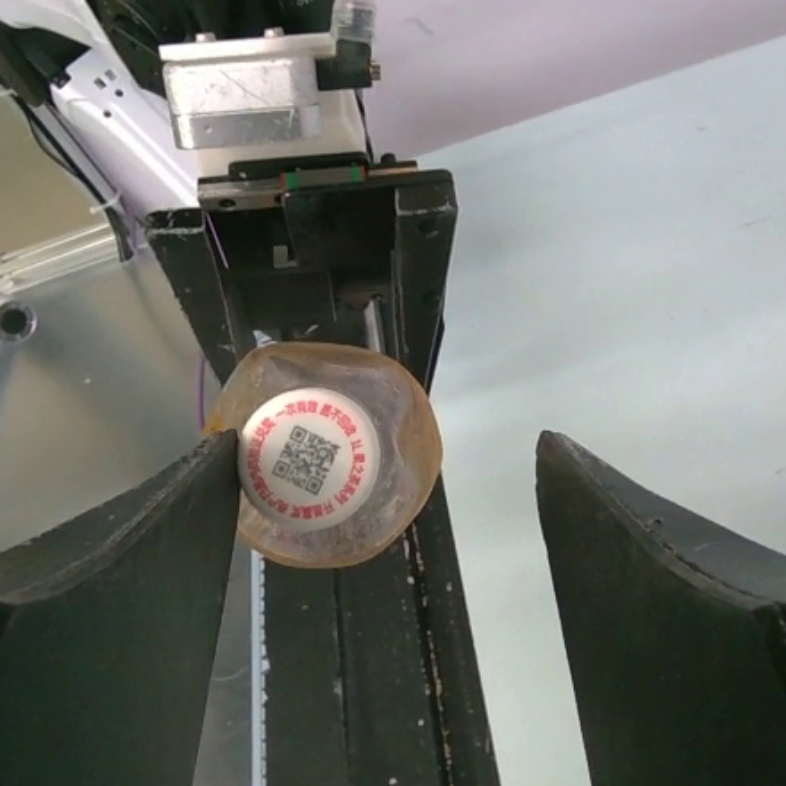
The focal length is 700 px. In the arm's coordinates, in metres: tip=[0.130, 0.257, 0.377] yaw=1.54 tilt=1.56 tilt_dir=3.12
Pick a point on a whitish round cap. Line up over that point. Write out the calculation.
Whitish round cap: pixel (309, 443)
Spot straight below the gripper: (560, 750)
Gap right in the image ≈ -0.016 m
Gap up in the image ≈ -0.001 m
Image right, in the arm's axes = (cos(yaw), sin(yaw)) = (cos(1.54), sin(1.54)) = (0.031, 1.000)
Image up, in the arm's axes = (-sin(yaw), cos(yaw)) = (-1.000, 0.031)
Move = gap right * image right + gap up * image up = -0.016 * (0.031, 1.000) + (-0.001) * (-1.000, 0.031) = (0.001, -0.016) m
Goal = tip + move = (0.130, 0.257) + (0.001, -0.016) = (0.131, 0.241) m
Length of the move = sqrt(0.001^2 + (-0.016)^2) = 0.016 m
Lined up before moving (within 0.02 m)? 0.016 < 0.02, so yes
